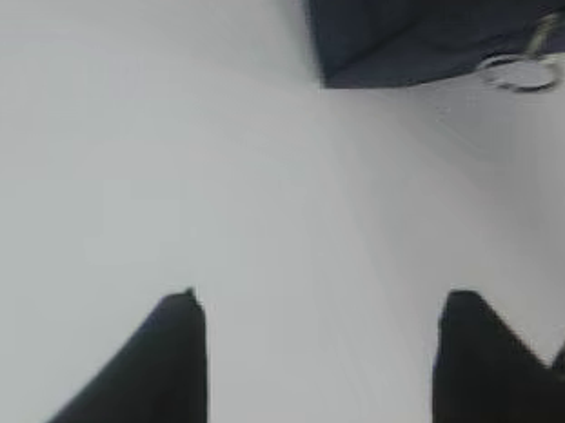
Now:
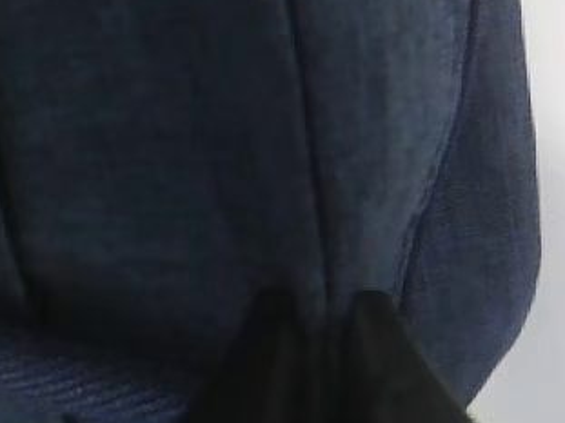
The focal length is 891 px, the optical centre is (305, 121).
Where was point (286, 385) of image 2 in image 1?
on the gripper
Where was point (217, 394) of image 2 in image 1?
on the gripper
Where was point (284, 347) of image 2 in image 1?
on the gripper
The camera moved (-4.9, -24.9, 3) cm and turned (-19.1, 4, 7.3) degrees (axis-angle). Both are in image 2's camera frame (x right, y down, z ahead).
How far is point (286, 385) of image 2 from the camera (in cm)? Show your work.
In image 1: it moves with the camera, so can't triangulate
Depth by eye ≈ 9.3 cm
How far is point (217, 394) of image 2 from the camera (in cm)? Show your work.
In image 1: it moves with the camera, so can't triangulate
Depth by eye ≈ 9.1 cm
